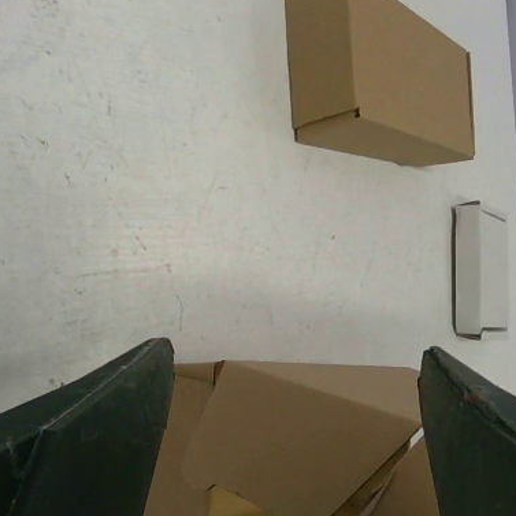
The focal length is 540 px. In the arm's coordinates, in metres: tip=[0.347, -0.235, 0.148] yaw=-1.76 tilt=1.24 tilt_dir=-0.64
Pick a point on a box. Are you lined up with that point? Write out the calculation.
Box: pixel (379, 81)
Where the gripper would land, going straight down: (61, 356)
Offset right in the picture ≈ 0.164 m
Offset up in the picture ≈ 0.178 m
Picture right, in the arm's axes = (cos(yaw), sin(yaw)) = (cos(-1.76), sin(-1.76)) = (-0.188, -0.982)
Picture up, in the arm's axes = (-sin(yaw), cos(yaw)) = (0.982, -0.188)
Move = offset right * picture right + offset up * picture up = 0.164 * (-0.188, -0.982) + 0.178 * (0.982, -0.188) = (0.144, -0.195) m
New position = tip + move = (0.347, -0.235) + (0.144, -0.195) = (0.491, -0.430) m
Length of the move = sqrt(0.144^2 + (-0.195)^2) = 0.242 m
Lined up (within 0.02 m)? 0.242 >= 0.02, so no
